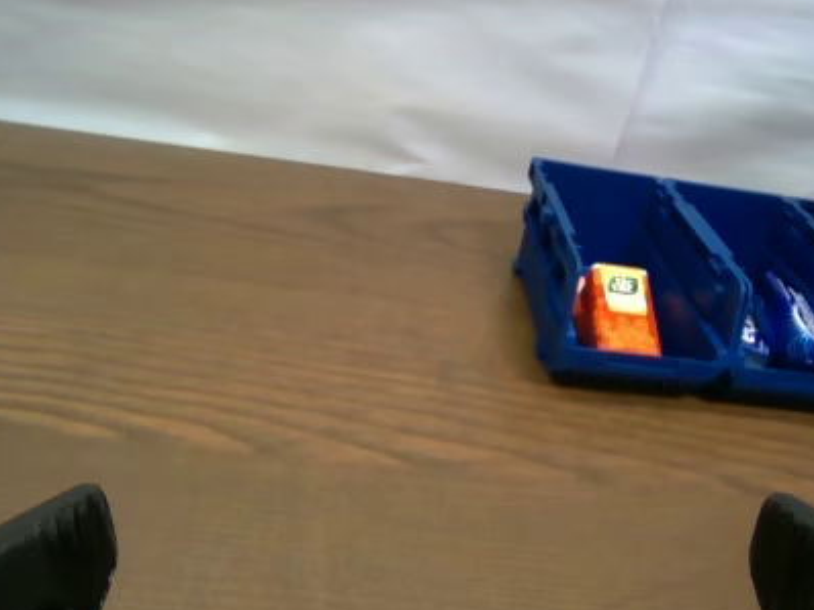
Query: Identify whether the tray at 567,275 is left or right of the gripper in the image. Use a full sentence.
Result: To grasp the tray at 567,275, the jaws have to slide right.
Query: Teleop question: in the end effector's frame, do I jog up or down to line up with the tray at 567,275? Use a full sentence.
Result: To aim directly at the tray at 567,275, the end effector must shift, in its own frame, down.
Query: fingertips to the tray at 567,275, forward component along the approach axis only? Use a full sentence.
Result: Moving straight along its axis, the tool tip reaches the level of the tray at 567,275 after 27.1 centimetres.
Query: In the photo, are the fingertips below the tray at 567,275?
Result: Yes.
